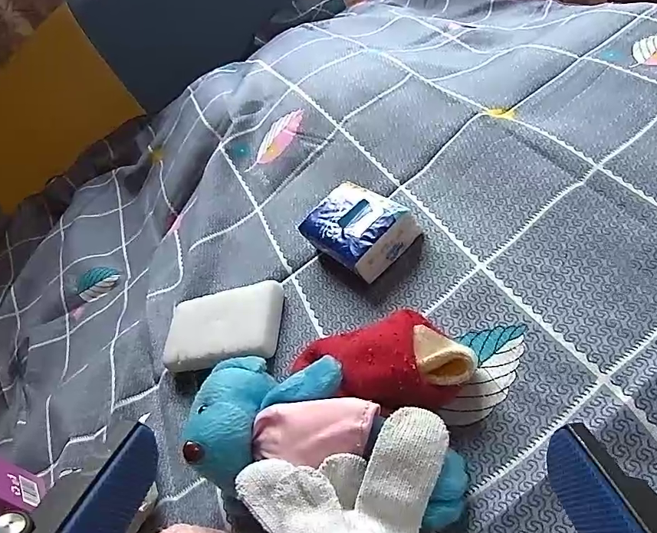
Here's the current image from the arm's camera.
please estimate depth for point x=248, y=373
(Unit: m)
It's 0.238 m away.

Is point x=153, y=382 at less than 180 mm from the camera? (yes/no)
No

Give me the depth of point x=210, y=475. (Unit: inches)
That's 8.2 in.

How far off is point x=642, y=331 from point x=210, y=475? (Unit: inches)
They're about 8.7 in apart.

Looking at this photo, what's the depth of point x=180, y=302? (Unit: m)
It's about 0.407 m away.

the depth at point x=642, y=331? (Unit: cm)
Somewhere near 19.0 cm.

